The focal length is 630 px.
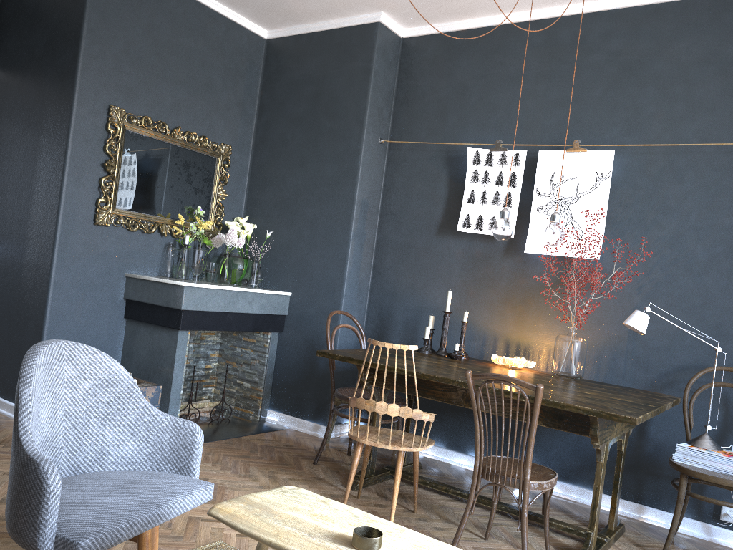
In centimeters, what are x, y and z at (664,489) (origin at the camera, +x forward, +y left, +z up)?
(349, -164, -112)

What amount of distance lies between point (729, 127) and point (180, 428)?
126 inches

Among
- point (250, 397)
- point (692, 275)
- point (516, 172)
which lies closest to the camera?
point (692, 275)

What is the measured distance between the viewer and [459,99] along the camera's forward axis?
4.40 meters

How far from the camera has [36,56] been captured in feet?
13.6

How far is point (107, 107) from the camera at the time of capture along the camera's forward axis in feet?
13.2

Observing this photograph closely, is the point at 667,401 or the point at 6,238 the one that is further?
the point at 6,238

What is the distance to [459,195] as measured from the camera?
4341 millimetres

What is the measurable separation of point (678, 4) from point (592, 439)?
2.58 m

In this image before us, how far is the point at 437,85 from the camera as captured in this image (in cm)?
450

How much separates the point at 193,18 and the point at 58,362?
338 centimetres

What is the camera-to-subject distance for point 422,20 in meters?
4.47

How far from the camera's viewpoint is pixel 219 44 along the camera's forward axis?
4.71m

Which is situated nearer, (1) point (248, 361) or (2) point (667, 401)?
(2) point (667, 401)

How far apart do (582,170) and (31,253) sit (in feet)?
11.3

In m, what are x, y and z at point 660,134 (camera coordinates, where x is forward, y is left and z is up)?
(3.64, -1.69, 0.87)

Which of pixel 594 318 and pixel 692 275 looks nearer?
pixel 692 275

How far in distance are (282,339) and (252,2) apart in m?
2.45

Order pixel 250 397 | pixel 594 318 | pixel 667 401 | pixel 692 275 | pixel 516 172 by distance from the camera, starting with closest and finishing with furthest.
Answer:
1. pixel 667 401
2. pixel 692 275
3. pixel 594 318
4. pixel 516 172
5. pixel 250 397

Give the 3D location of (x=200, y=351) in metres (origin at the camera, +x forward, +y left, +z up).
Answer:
(4.82, 1.26, -0.51)

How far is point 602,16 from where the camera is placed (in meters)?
3.88

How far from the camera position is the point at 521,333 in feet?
13.2

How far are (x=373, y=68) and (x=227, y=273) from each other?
1783mm
